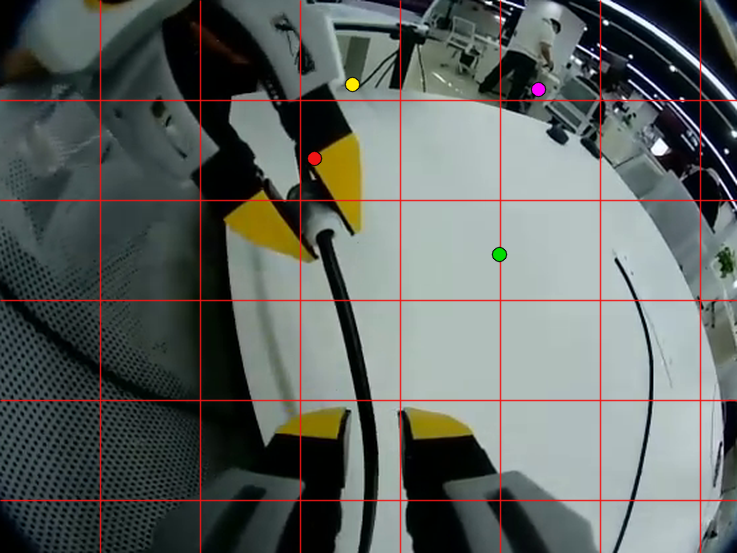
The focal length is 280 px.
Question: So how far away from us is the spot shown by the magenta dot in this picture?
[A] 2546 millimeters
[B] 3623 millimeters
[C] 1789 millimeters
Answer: A

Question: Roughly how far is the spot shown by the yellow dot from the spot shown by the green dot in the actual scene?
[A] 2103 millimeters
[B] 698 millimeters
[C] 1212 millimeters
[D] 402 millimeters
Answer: A

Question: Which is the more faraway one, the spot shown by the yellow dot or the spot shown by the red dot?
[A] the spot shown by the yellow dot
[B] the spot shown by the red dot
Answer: A

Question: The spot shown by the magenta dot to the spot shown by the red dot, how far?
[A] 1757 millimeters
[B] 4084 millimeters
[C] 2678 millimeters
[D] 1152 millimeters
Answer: B

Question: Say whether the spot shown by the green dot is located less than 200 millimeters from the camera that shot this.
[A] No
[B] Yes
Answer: A

